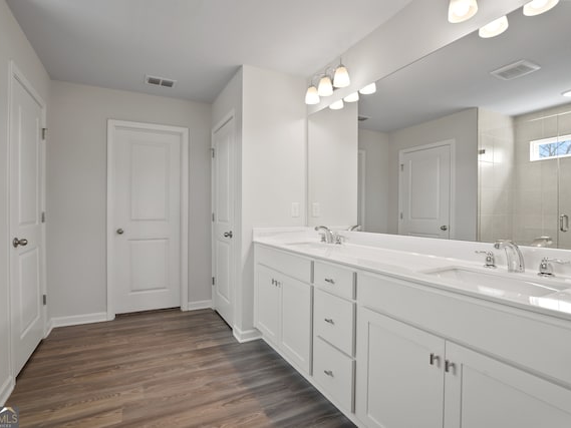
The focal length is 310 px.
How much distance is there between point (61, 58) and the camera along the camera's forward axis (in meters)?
2.48

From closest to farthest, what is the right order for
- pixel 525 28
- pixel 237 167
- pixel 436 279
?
pixel 436 279 → pixel 525 28 → pixel 237 167

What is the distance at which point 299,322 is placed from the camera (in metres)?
1.97

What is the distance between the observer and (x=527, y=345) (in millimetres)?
875

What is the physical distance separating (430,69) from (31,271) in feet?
10.4

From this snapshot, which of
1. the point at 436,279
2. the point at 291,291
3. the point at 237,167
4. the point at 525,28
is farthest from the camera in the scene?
the point at 237,167

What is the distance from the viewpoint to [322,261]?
1741mm

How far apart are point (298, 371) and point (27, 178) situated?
2.43 meters

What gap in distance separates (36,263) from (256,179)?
76.9 inches

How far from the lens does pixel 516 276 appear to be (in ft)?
4.15

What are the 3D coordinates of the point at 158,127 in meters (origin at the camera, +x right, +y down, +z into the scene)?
(-1.40, -0.94, 3.32)

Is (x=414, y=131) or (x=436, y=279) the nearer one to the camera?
(x=436, y=279)

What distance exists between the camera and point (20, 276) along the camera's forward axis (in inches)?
83.0

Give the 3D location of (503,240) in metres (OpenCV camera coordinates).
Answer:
(1.02, 0.12, 1.47)

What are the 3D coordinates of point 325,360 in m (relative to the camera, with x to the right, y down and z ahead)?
(0.22, 0.82, 1.72)

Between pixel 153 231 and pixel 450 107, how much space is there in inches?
117

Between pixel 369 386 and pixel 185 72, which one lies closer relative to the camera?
pixel 369 386

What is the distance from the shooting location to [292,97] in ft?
9.29

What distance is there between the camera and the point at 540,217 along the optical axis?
1.36 meters

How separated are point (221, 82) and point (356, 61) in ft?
4.41

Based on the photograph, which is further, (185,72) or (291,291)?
(185,72)

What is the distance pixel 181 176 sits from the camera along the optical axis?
3.44m

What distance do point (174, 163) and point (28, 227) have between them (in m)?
1.50
